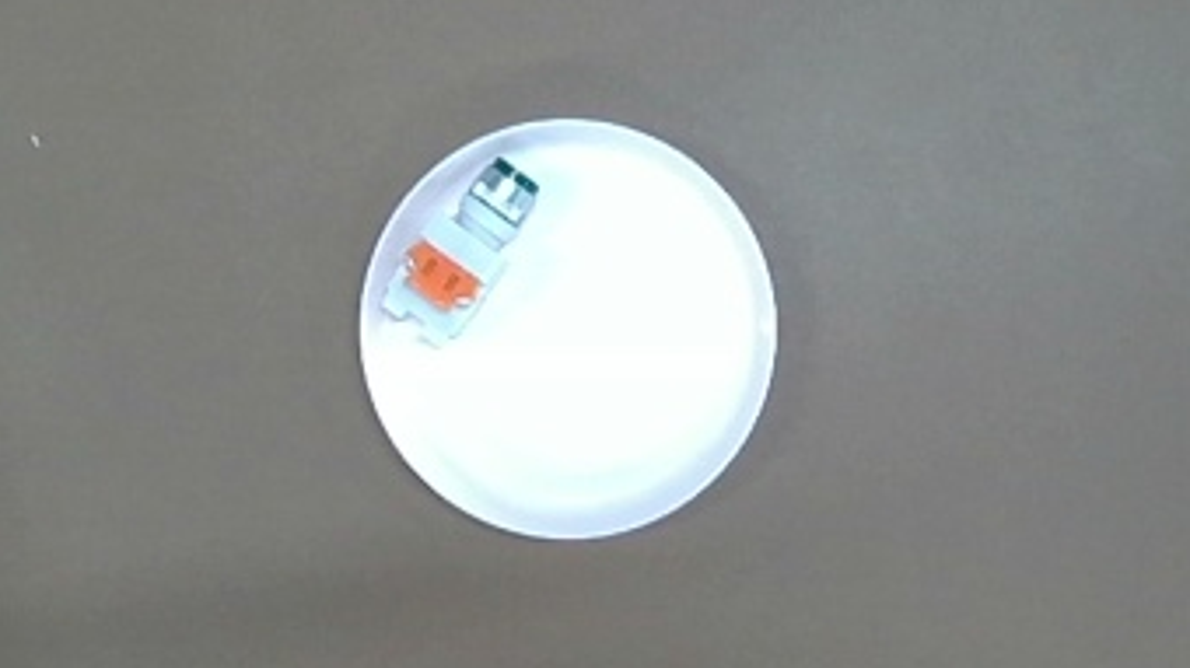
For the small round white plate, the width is 18 centimetres.
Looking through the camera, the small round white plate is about 62 centimetres away.
